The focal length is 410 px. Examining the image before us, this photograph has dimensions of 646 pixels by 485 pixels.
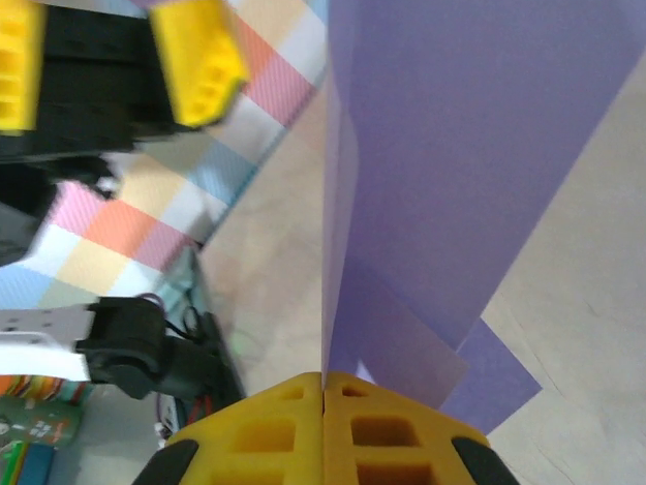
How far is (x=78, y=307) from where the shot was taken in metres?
0.40

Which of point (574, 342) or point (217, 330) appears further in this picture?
point (217, 330)

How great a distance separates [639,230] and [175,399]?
500mm

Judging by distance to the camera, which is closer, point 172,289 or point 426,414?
point 426,414

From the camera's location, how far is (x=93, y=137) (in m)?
0.19

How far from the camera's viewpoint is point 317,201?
503 mm

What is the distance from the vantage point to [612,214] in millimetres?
252

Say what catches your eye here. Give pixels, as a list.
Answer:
- lavender sheet [466, 148]

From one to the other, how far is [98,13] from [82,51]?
0.02 m

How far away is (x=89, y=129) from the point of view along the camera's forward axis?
7.33 inches

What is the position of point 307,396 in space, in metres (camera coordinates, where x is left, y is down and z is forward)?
(0.003, 0.030, 0.078)

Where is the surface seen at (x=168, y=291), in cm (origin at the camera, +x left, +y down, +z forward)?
(25.0, 7.9, 65.3)

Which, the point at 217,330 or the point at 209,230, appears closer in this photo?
the point at 217,330

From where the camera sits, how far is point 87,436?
66.8 cm

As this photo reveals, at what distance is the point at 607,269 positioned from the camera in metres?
0.24

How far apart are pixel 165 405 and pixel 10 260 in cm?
30.3

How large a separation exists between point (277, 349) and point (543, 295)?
10.28 inches

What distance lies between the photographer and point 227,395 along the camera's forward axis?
1.420 ft
